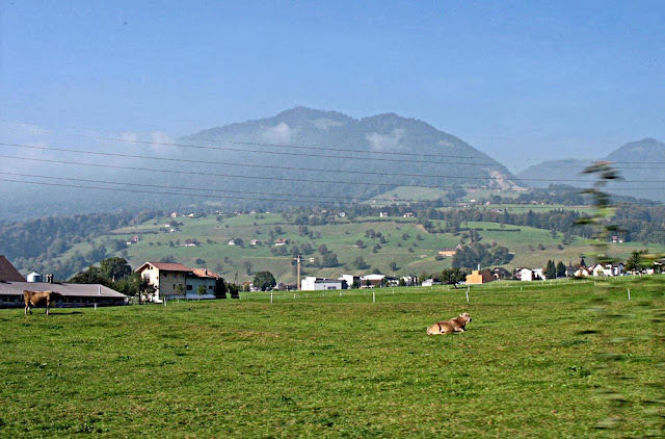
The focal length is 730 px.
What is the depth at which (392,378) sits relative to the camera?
22.4 meters

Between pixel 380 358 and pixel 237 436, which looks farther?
pixel 380 358

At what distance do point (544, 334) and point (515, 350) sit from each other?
5.09 metres

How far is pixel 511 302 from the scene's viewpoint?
63719mm

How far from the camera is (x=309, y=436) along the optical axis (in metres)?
15.1

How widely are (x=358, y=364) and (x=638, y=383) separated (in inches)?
808

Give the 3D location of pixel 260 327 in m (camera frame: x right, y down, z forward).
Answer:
(-4.28, 6.38, 43.41)

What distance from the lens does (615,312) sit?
4.87 metres

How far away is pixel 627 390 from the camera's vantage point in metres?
5.25

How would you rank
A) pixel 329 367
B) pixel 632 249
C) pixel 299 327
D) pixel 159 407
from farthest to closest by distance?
pixel 299 327 > pixel 329 367 > pixel 159 407 > pixel 632 249

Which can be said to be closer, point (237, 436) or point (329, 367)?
point (237, 436)

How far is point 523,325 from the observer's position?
37.5 meters

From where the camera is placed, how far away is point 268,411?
1788cm

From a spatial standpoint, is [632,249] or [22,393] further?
[22,393]

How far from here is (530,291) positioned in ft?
259

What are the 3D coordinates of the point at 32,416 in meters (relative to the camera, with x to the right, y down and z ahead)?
(-7.20, 4.73, 17.58)

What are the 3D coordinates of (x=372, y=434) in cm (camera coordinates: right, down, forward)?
(82, 440, 1502)

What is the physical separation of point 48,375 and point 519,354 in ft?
53.1

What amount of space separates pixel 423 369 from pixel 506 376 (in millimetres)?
3064

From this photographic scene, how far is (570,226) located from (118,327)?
43.2m

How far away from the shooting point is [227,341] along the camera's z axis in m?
35.6

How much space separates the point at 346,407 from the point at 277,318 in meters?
33.1

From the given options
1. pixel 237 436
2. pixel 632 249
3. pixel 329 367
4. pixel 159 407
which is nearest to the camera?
pixel 632 249
